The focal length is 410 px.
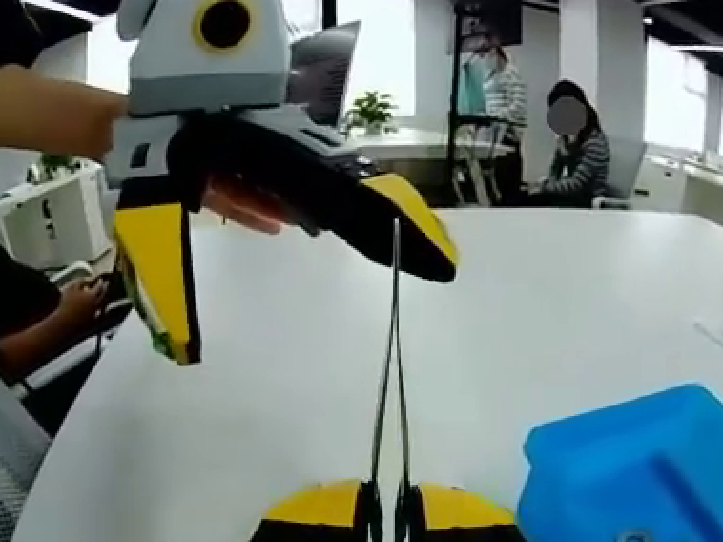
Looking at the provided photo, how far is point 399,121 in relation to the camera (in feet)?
13.934

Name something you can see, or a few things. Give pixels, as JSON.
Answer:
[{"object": "tweezers", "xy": [392, 354]}]

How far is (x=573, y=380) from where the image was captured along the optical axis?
25.3 centimetres

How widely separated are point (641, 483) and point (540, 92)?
493.0cm

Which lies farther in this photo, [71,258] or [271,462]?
[71,258]

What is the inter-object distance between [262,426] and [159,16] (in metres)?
0.226

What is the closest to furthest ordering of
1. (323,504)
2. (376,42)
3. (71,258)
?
(323,504) → (71,258) → (376,42)

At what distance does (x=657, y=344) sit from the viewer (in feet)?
0.932

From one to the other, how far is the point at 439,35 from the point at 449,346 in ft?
15.050

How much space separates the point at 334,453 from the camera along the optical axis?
0.208 metres

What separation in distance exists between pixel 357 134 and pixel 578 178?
170.5 centimetres

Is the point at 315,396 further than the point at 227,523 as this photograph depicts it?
Yes

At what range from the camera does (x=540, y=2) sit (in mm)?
3699

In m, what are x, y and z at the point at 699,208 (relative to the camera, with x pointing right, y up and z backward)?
(2.487, 0.530, -2.196)

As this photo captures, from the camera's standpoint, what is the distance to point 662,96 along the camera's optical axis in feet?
12.413

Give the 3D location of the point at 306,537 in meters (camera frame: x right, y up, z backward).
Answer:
(-0.013, -0.056, -0.072)

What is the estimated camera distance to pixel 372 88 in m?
4.095

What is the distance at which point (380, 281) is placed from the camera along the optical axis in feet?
1.387
